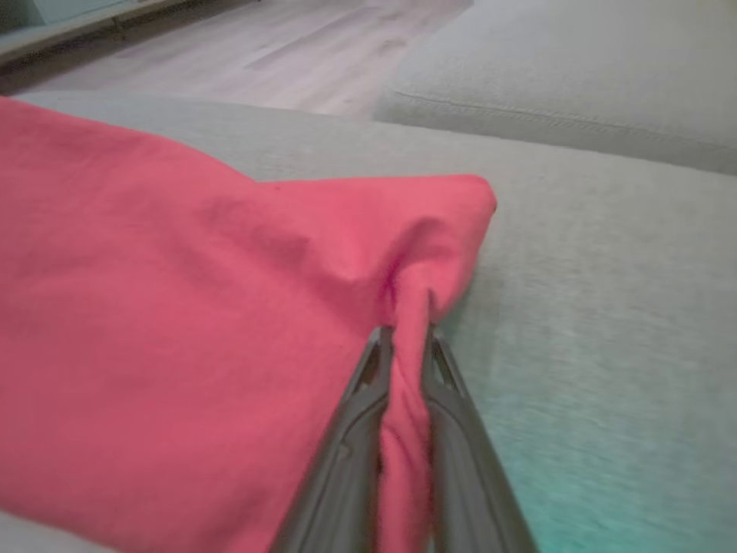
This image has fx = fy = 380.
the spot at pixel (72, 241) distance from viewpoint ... 135 mm
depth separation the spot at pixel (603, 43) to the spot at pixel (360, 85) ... 961 mm
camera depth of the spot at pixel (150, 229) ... 136 mm
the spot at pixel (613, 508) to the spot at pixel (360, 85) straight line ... 1541 mm
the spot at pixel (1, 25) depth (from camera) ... 1605 mm
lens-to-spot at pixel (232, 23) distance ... 2220 mm
